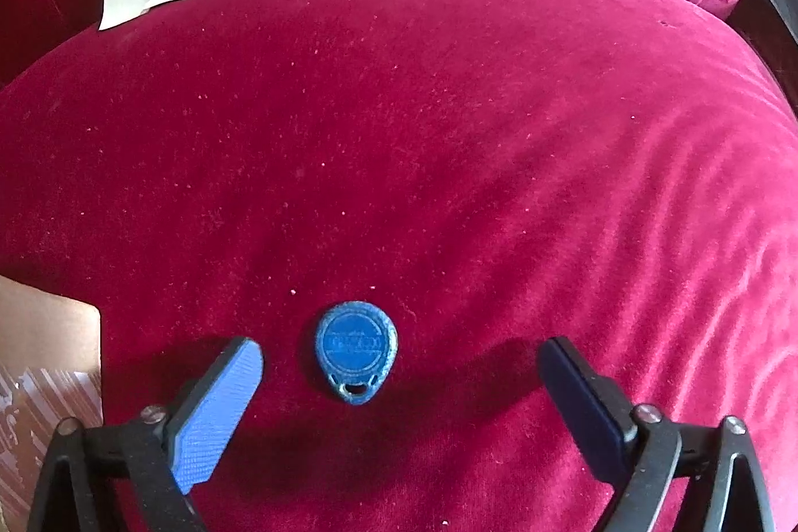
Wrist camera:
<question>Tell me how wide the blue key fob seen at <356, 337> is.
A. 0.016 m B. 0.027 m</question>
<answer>B</answer>
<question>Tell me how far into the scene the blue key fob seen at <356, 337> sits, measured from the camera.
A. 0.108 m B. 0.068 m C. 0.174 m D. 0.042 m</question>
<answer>A</answer>
